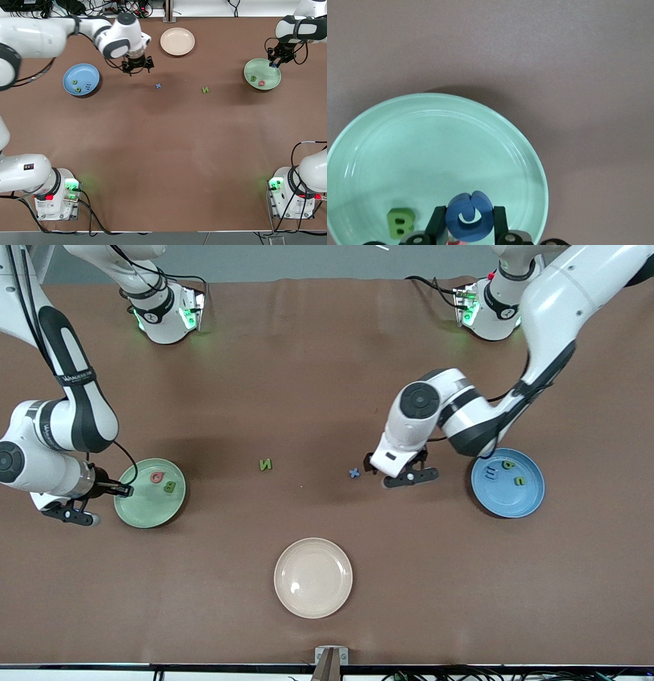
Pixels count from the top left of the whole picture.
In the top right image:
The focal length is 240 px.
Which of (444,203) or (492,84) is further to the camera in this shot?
(444,203)

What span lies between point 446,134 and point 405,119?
0.126 ft

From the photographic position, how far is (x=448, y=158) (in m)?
0.220

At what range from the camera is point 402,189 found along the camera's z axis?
0.226 meters

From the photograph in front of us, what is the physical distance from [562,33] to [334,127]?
0.218 m

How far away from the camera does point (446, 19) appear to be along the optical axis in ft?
0.649

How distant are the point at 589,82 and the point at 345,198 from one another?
0.798ft

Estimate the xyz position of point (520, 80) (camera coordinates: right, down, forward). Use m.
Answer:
(0.026, -0.036, 0.209)

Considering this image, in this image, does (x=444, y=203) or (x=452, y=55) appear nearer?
(x=452, y=55)

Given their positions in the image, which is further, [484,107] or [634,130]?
[634,130]

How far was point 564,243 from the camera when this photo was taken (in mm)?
108

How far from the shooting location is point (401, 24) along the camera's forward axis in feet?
0.649

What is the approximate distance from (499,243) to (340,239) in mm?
179

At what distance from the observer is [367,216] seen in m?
0.228

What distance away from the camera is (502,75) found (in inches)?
8.19

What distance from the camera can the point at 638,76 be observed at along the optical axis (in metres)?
0.210

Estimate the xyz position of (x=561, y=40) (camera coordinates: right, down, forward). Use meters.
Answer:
(0.059, -0.068, 0.202)
